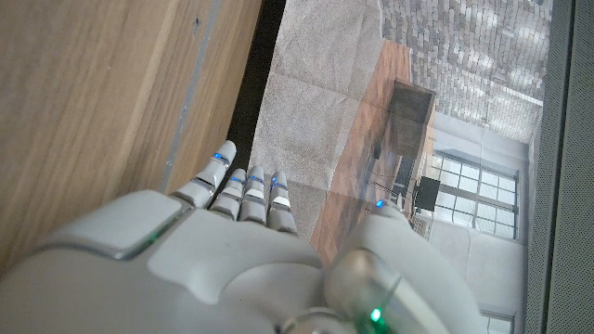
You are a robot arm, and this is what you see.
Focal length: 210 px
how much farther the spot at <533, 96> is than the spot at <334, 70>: 3.7 in
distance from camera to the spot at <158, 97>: 7.3 in
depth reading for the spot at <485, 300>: 21.0 in
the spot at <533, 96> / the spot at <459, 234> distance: 17.5 in
